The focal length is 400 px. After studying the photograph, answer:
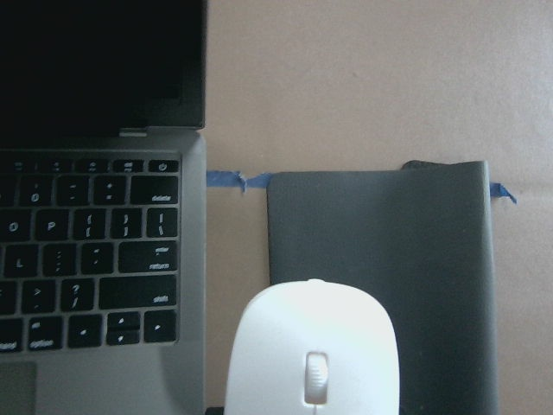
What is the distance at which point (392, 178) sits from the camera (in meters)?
0.261

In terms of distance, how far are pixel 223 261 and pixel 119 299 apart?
0.060m

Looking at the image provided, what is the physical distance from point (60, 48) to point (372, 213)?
18.8cm

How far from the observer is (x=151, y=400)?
215mm

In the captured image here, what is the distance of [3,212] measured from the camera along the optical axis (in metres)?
0.216

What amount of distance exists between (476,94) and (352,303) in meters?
0.225

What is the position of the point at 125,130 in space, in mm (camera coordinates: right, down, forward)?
(-87, -46, 232)

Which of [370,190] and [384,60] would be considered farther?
[384,60]

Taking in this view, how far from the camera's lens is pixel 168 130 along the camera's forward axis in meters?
0.235

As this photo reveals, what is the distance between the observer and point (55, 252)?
21.7cm

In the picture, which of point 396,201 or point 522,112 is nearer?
point 396,201

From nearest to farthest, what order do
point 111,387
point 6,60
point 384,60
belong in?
point 6,60 → point 111,387 → point 384,60

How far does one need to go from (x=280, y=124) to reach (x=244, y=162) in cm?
3.5

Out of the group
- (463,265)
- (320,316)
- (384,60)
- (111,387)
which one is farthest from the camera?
(384,60)

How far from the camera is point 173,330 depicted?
22.2 cm

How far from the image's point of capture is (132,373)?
21.6 centimetres

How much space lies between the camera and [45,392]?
0.683ft

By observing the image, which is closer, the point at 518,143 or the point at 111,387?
the point at 111,387

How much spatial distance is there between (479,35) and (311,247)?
0.205m

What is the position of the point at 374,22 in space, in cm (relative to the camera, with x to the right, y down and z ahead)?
(6.9, -13.2, 28.2)

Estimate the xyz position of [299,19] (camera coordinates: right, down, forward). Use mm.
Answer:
(15, -129, 272)

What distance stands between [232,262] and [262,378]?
0.391 feet

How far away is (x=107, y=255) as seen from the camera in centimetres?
22.1
